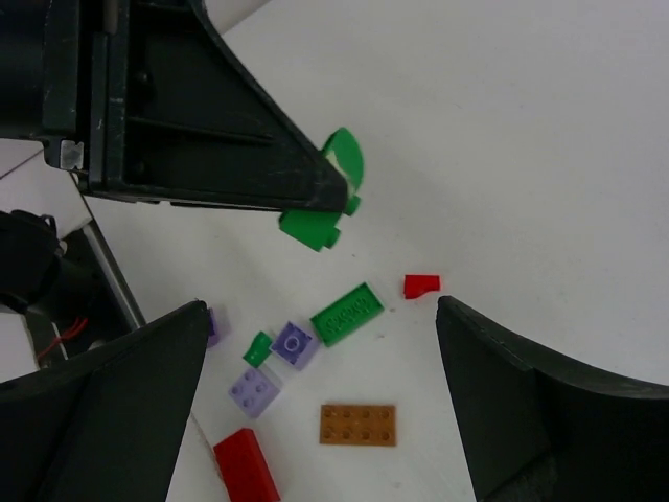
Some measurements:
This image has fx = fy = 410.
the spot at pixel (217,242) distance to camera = 468 mm.
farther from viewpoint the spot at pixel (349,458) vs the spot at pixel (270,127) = The spot at pixel (349,458).
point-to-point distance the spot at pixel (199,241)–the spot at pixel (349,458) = 285 mm.
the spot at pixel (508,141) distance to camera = 432 mm.
